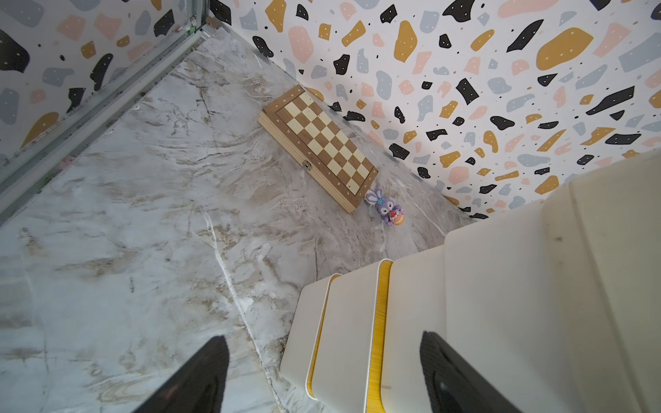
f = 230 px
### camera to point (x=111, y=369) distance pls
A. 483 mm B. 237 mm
B

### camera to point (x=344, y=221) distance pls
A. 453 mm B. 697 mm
A

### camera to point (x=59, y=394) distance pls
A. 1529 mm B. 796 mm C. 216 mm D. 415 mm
C

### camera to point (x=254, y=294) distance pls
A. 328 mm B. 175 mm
A

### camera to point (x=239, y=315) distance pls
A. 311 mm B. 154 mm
A

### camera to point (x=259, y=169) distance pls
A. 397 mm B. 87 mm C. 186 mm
A

